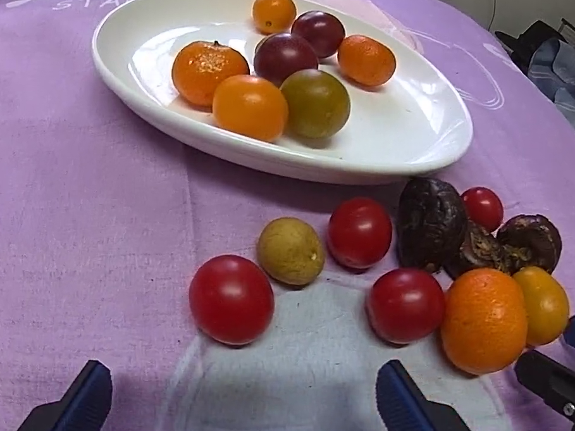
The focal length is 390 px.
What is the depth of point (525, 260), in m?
0.18
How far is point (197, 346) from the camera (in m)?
0.14
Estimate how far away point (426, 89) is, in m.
0.26
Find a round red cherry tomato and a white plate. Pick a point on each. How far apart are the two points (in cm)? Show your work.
Round red cherry tomato: pixel (229, 289), depth ≈ 12.9 cm
White plate: pixel (412, 126), depth ≈ 24.2 cm
Difference in the image plane ≈ 16.1 cm
Depth difference = 24.2 − 12.9 = 11.3 cm
Total distance = √(difference in the image plane² + depth difference²) = √(16.1² + 11.3²) = 19.7 cm
